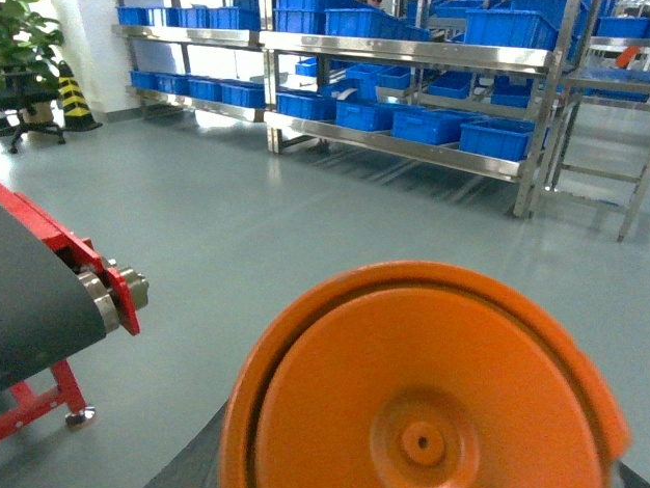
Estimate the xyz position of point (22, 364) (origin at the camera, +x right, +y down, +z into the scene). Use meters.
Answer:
(-0.331, 0.133, 0.457)

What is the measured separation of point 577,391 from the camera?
2.75 inches

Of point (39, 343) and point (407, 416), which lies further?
point (39, 343)

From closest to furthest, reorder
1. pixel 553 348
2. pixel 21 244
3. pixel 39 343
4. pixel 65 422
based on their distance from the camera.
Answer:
pixel 553 348 < pixel 39 343 < pixel 21 244 < pixel 65 422

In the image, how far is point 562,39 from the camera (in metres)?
1.993

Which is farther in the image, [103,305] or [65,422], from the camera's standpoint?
[65,422]

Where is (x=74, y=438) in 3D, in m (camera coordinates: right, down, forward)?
(-0.735, 0.573, 1.216)

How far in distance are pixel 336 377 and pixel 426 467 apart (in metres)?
0.023

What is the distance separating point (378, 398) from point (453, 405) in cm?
1.4

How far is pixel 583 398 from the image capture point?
69 millimetres

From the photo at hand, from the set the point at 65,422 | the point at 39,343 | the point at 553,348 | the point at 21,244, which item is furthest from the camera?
the point at 65,422

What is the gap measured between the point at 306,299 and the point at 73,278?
53.7cm

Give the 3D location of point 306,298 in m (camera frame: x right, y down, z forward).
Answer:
(-0.003, 0.010, 0.078)

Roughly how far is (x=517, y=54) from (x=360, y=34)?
92.8cm

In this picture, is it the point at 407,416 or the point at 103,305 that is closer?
the point at 407,416

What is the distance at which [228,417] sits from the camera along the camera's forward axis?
78mm

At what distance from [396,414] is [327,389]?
1.4 cm

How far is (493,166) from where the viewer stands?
2.318 metres

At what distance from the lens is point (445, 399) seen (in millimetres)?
78

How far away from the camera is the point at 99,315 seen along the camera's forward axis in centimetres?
51.3

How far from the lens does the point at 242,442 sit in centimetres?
7.5

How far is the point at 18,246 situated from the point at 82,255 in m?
0.082

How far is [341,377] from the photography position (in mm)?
78
